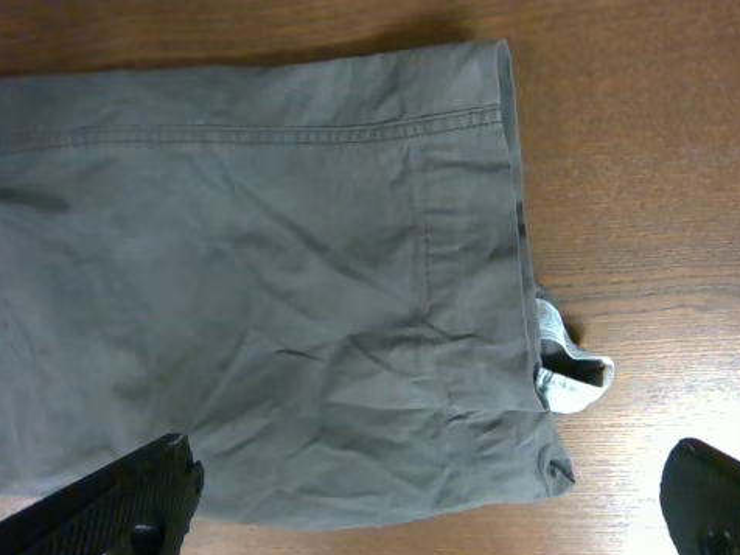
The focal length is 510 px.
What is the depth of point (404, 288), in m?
0.32
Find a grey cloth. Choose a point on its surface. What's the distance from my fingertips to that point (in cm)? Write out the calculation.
Where the fingertips would meet: at (428, 463), depth: about 9.5 cm
Grey cloth: at (235, 277), depth: about 33.4 cm
Ahead = object depth - fingertip depth = 33.4 - 9.5 = 23.9 cm
Right of the fingertips: about -12.8 cm
Down from the fingertips: about -3.5 cm
Distance = sqrt(ahead^2 + right^2 + down^2) = sqrt(23.9^2 + (-12.8)^2 + (-3.5)^2) = 27.3 cm
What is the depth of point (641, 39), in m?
0.29
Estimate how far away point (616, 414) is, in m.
0.32
